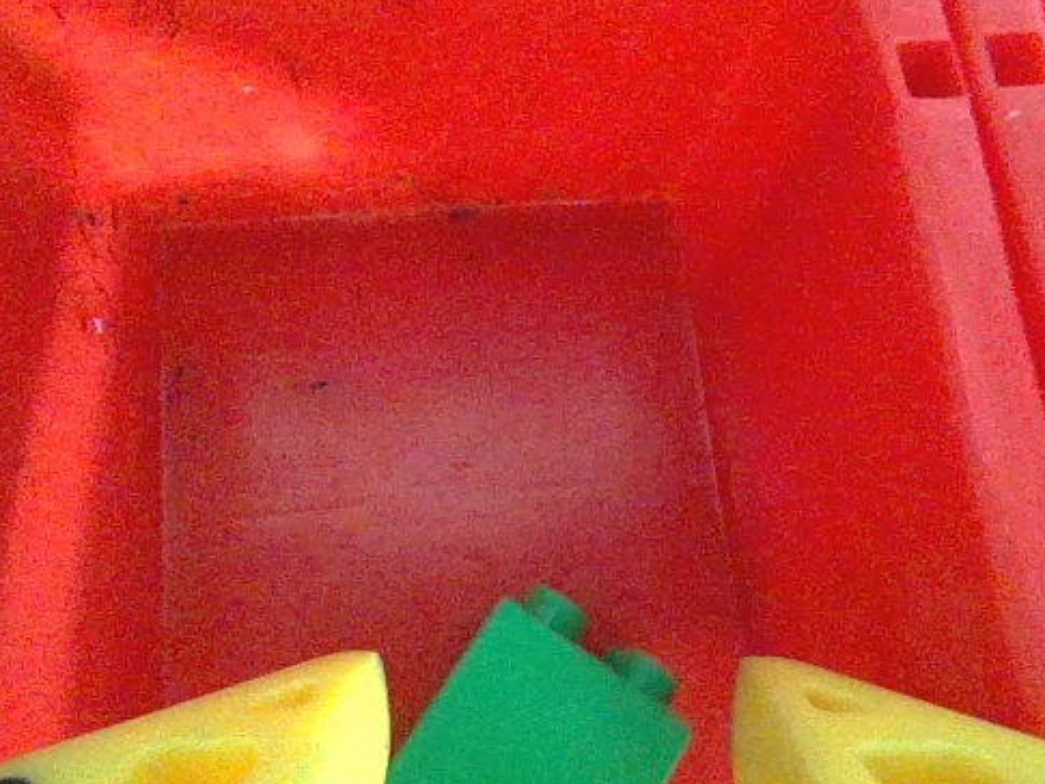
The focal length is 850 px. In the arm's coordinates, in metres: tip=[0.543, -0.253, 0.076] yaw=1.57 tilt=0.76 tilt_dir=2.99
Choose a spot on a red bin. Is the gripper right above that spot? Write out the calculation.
Red bin: pixel (806, 296)
Where the gripper would land: (539, 688)
Gap right in the image ≈ 0.034 m
Gap up in the image ≈ 0.051 m
Image right, in the arm's axes = (cos(yaw), sin(yaw)) = (cos(1.57), sin(1.57)) = (0.001, 1.000)
Image up, in the arm's axes = (-sin(yaw), cos(yaw)) = (-1.000, 0.001)
Move = gap right * image right + gap up * image up = 0.034 * (0.001, 1.000) + 0.051 * (-1.000, 0.001) = (-0.051, 0.034) m
New position = tip + move = (0.543, -0.253) + (-0.051, 0.034) = (0.492, -0.219) m
Distance to move = sqrt((-0.051)^2 + 0.034^2) = 0.061 m
Lined up (within 0.02 m)? 0.061 >= 0.02, so no
